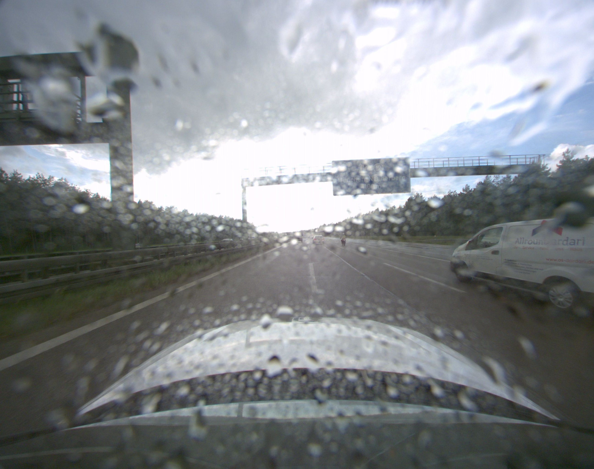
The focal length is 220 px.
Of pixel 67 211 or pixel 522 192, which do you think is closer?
pixel 522 192

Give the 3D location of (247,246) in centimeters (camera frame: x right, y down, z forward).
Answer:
(-546, 129, 2251)

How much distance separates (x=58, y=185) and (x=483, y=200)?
7810cm

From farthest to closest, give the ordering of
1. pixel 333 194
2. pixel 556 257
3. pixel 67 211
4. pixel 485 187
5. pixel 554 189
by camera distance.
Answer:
pixel 67 211, pixel 485 187, pixel 554 189, pixel 333 194, pixel 556 257

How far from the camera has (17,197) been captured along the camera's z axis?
38.0 m

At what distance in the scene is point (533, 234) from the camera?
455 centimetres

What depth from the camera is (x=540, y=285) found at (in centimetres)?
457

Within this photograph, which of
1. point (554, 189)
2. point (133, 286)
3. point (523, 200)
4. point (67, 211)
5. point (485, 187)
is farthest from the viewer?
point (67, 211)

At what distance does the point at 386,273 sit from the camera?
8884mm

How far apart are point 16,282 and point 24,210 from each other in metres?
55.8

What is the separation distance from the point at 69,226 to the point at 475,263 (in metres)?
61.1

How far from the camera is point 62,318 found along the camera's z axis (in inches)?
164

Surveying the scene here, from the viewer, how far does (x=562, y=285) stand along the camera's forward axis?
423 cm

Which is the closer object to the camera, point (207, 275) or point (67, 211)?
point (207, 275)

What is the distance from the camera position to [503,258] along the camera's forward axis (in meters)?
5.50

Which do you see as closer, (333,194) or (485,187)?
(333,194)

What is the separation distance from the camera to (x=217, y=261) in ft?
38.1

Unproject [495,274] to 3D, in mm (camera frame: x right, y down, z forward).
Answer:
(5016, 1059, 5728)

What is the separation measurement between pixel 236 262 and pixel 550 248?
1296 cm

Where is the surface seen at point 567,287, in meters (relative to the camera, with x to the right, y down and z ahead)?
(4.97, 1.00, 4.15)

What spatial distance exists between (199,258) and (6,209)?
44942 mm

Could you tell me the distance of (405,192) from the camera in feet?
73.1

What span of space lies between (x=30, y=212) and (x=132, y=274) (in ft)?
168
